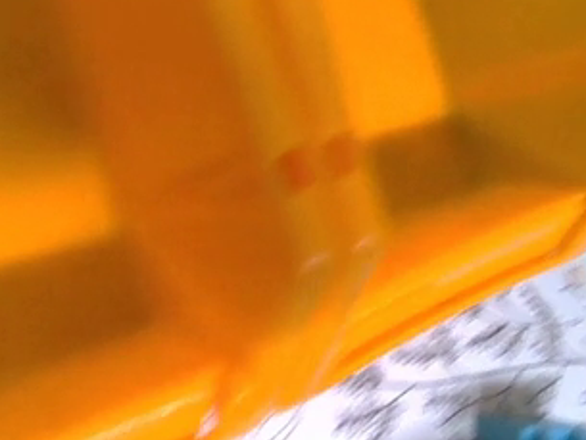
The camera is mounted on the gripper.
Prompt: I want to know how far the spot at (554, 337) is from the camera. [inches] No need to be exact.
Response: 11

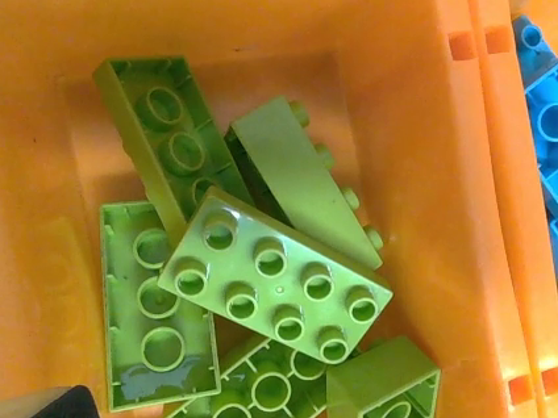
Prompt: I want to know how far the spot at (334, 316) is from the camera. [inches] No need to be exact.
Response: 6

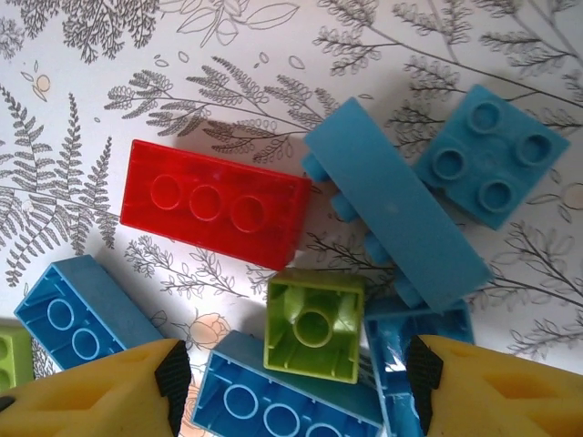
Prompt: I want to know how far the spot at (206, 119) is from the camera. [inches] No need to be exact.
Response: 6

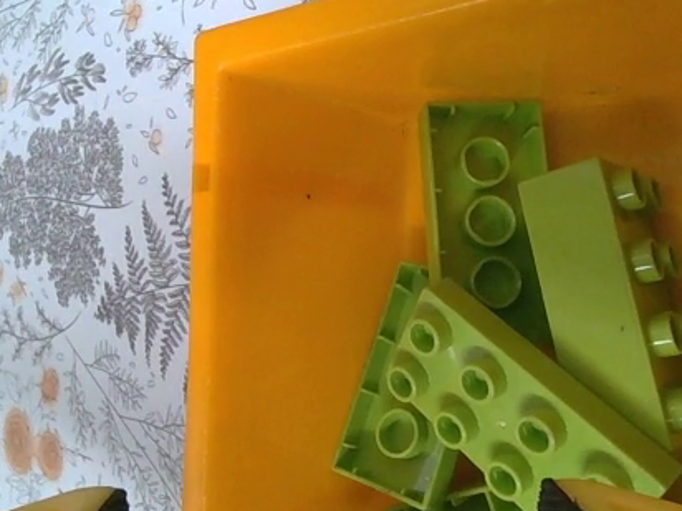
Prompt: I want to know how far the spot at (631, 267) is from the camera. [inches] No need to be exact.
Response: 5

